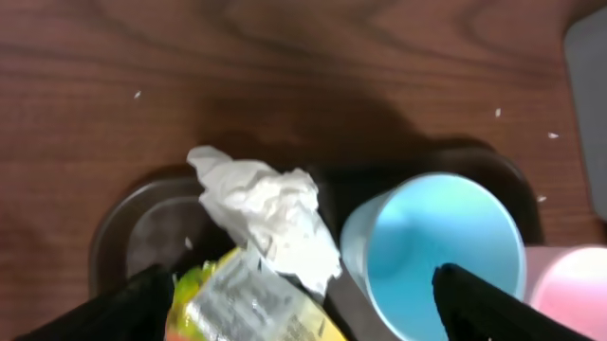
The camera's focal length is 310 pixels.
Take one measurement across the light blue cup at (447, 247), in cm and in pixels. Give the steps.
Real size ≈ 7.5 cm
Edge pixels: (364, 293), (509, 214)
Size in the image = sqrt((509 - 364)^2 + (293 - 214)^2) = 165 px
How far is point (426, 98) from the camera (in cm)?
24.0
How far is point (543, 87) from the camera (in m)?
0.256
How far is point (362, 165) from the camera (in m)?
0.224
